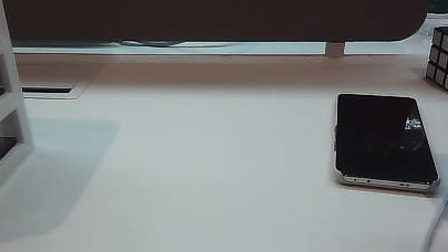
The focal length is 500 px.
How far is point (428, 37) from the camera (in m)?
0.718
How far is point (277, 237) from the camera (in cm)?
35.2
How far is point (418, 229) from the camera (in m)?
0.354
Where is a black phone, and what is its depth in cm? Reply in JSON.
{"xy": [384, 139], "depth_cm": 44.8}
